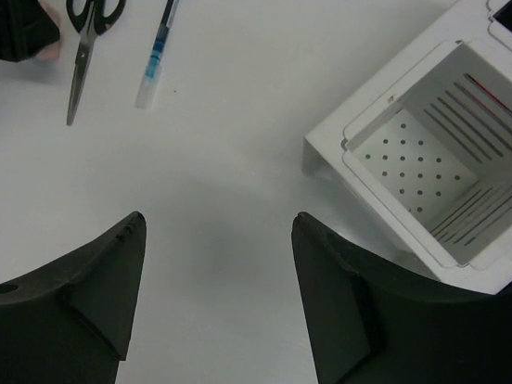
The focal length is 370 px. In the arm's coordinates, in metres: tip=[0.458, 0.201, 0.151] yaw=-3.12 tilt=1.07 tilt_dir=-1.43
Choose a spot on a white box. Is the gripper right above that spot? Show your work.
White box: pixel (358, 124)
Where the gripper would land: (262, 231)
Error right in the image ~ 0.062 m
Error up in the image ~ 0.047 m
Image right, in the arm's axes = (cos(yaw), sin(yaw)) = (cos(-3.12), sin(-3.12)) = (-1.000, -0.022)
Image up, in the arm's axes = (-sin(yaw), cos(yaw)) = (0.022, -1.000)
Move = error right * image right + error up * image up = 0.062 * (-1.000, -0.022) + 0.047 * (0.022, -1.000) = (-0.061, -0.048) m
Goal = tip + move = (0.458, 0.201) + (-0.061, -0.048) = (0.397, 0.153) m
Distance to move = sqrt((-0.061)**2 + (-0.048)**2) = 0.078 m
Lined up (within 0.02 m)? 0.078 >= 0.02, so no
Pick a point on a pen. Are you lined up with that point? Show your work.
Pen: pixel (160, 41)
Where the gripper would land: (262, 231)
Error right in the image ~ -0.088 m
Error up in the image ~ 0.178 m
Image right, in the arm's axes = (cos(yaw), sin(yaw)) = (cos(-3.12), sin(-3.12)) = (-1.000, -0.022)
Image up, in the arm's axes = (-sin(yaw), cos(yaw)) = (0.022, -1.000)
Move = error right * image right + error up * image up = -0.088 * (-1.000, -0.022) + 0.178 * (0.022, -1.000) = (0.092, -0.176) m
Goal = tip + move = (0.458, 0.201) + (0.092, -0.176) = (0.550, 0.025) m
Distance to move = sqrt(0.092**2 + (-0.176)**2) = 0.199 m
Lined up (within 0.02 m)? 0.199 >= 0.02, so no
